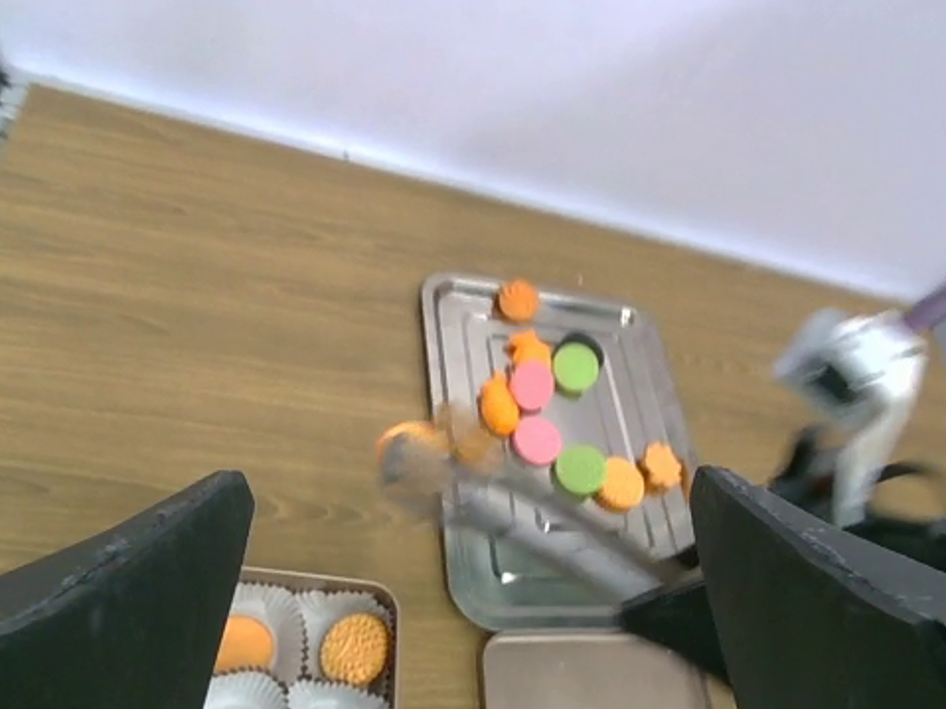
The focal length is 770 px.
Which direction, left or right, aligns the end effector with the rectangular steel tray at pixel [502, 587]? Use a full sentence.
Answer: Horizontally, the rectangular steel tray at pixel [502, 587] is offset from the gripper to the right.
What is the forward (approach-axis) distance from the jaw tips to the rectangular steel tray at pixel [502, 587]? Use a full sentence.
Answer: Looking down the gripper's axis, the fingertips are behind the rectangular steel tray at pixel [502, 587] by 17.6 centimetres.
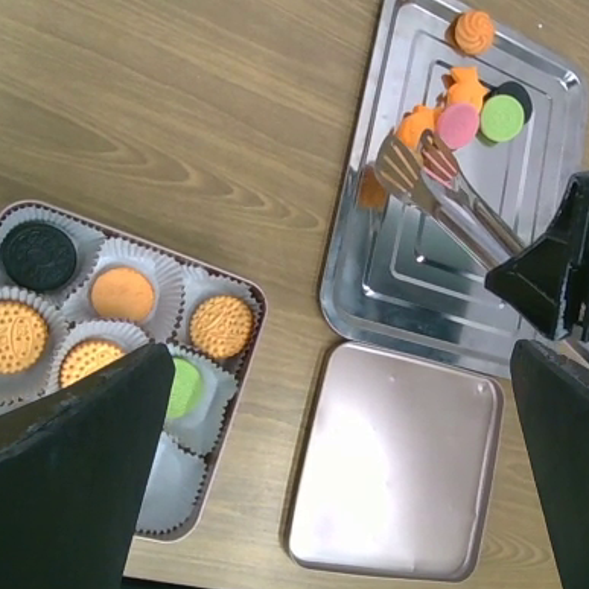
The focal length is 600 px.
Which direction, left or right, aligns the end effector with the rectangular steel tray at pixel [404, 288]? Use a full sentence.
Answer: Horizontally, the rectangular steel tray at pixel [404, 288] is offset from the gripper to the right.
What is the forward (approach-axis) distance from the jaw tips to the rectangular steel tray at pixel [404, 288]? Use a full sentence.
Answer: Looking down the gripper's axis, the fingertips are behind the rectangular steel tray at pixel [404, 288] by 25.8 centimetres.
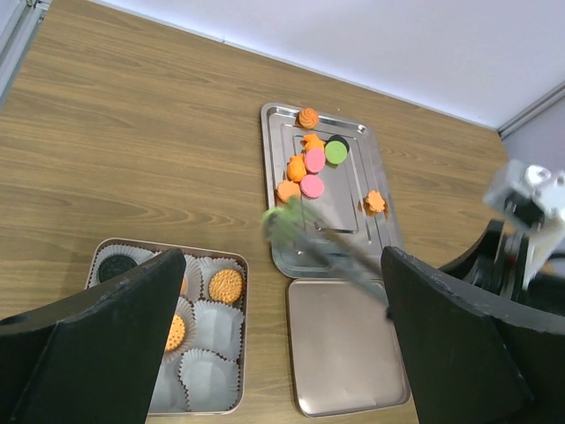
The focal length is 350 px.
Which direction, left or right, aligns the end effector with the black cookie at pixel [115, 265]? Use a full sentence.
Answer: Horizontally, the black cookie at pixel [115, 265] is offset from the gripper to the left.
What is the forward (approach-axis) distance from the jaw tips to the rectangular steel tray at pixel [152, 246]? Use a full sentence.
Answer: Looking down the gripper's axis, the fingertips are behind the rectangular steel tray at pixel [152, 246] by 16.4 centimetres.
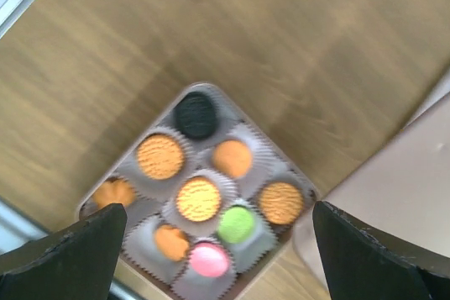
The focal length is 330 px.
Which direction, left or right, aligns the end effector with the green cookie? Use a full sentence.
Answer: Horizontally, the green cookie is offset from the gripper to the right.
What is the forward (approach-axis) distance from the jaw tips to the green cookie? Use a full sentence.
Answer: Looking down the gripper's axis, the fingertips are behind the green cookie by 10.3 centimetres.
